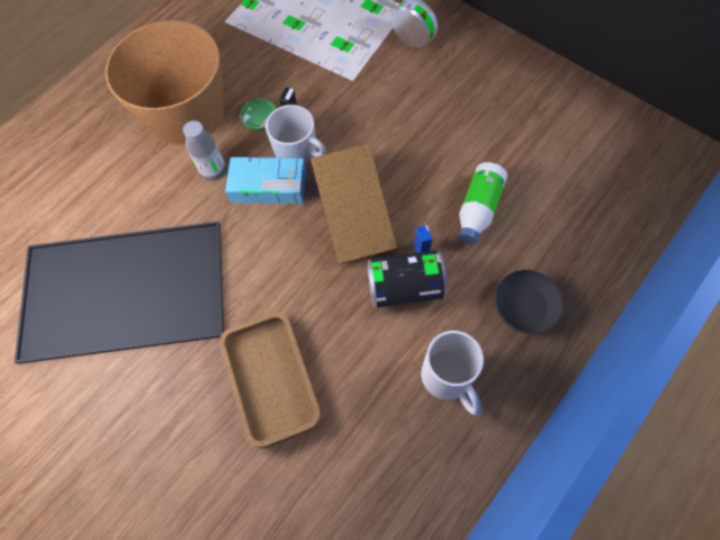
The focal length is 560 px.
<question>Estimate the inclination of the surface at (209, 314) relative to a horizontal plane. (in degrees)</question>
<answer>approximately 0°</answer>
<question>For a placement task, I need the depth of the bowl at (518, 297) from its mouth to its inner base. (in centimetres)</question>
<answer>approximately 2.4cm</answer>
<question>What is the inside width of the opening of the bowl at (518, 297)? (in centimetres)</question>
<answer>approximately 9.8cm</answer>
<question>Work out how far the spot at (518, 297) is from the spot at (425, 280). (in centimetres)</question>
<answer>approximately 16.0cm</answer>
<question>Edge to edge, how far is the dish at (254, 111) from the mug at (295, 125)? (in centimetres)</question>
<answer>approximately 2.5cm</answer>
